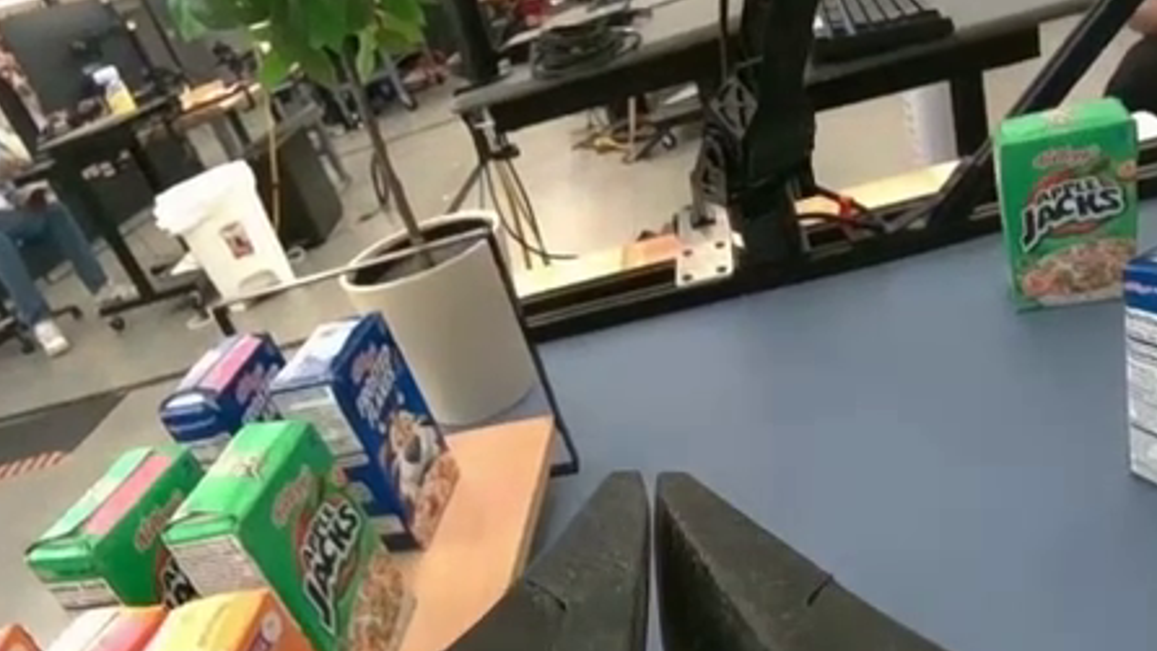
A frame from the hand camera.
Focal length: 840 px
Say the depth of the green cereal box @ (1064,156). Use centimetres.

~50.4 centimetres

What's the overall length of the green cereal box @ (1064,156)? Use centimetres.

~12.7 centimetres

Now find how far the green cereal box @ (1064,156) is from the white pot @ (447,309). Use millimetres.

~410 millimetres

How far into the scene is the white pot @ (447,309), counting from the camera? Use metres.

~0.606 metres

